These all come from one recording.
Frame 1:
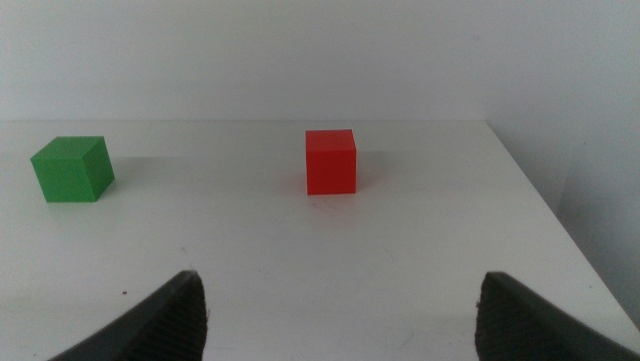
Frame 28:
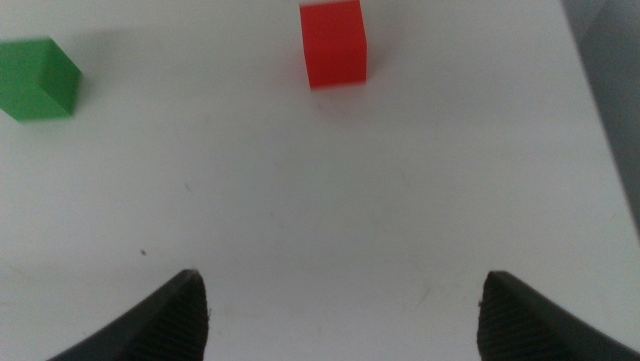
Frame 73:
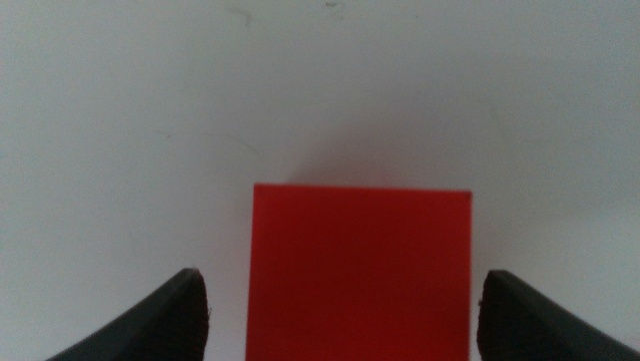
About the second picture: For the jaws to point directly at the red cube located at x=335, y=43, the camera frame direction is up.
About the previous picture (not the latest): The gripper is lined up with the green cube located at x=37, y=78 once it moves 23.4 centimeters to the left and 2.0 centimeters up.
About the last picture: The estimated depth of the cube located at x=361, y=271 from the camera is 10.7 centimeters.
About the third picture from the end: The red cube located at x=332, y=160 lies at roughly 44.3 centimeters from the camera.
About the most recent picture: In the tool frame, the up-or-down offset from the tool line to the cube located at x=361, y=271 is 1.3 centimeters up.
